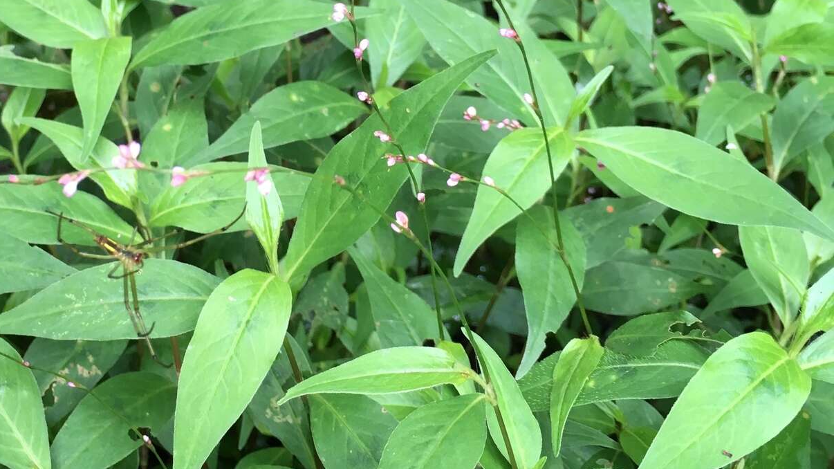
Input: Estimate the physical length of the spider at pixel (119, 272) from the picture.
Output: 0.071 meters
Input: Guess how far the green leaf at pixel (224, 369) is from the lens.
Output: 0.452 meters
Input: What's the spatial distance between the green leaf at pixel (224, 369) and the spider at pixel (119, 272)?
Output: 0.079 meters
